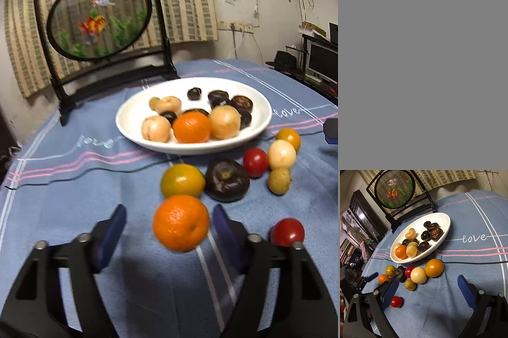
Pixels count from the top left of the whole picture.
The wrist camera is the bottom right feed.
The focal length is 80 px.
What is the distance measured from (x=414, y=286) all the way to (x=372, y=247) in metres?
2.440

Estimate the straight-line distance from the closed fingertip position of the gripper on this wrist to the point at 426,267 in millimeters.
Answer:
37

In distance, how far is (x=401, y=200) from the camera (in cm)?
41.7

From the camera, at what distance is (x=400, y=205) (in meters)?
0.443

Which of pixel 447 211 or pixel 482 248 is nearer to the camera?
pixel 482 248

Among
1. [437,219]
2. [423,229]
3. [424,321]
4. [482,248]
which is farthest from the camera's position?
[423,229]

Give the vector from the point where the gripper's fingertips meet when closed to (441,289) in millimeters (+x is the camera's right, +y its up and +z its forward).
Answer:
(25, -34, 16)

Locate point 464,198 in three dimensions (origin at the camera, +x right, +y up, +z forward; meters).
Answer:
(0.224, 0.321, 0.323)

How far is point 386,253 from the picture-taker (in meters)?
0.357

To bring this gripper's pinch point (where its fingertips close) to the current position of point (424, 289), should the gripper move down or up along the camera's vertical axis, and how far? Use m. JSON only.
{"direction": "down", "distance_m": 0.042}

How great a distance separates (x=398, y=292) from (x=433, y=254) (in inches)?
5.78

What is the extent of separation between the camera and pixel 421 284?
179mm

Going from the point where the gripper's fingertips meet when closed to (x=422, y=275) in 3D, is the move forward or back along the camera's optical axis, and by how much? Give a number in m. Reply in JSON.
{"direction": "forward", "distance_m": 0.034}

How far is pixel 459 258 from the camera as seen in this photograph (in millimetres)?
164

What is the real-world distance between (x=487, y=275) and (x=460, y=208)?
30.2 centimetres

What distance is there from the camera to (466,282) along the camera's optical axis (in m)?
0.085

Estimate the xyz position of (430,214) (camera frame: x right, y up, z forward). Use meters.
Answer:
(0.026, 0.177, 0.326)

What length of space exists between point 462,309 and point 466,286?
6.2 cm

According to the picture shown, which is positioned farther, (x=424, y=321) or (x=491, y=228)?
(x=491, y=228)

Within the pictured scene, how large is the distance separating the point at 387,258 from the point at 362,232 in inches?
83.68

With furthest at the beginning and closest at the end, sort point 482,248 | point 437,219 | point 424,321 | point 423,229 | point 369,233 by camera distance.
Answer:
1. point 369,233
2. point 423,229
3. point 437,219
4. point 482,248
5. point 424,321

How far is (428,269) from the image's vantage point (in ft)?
0.521

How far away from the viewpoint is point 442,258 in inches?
7.56

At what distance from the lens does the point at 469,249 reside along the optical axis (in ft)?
0.528

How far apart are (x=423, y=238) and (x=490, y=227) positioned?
20.7 centimetres

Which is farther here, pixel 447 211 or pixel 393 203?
pixel 393 203

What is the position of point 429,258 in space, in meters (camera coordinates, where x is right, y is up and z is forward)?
(0.016, -0.011, 0.214)
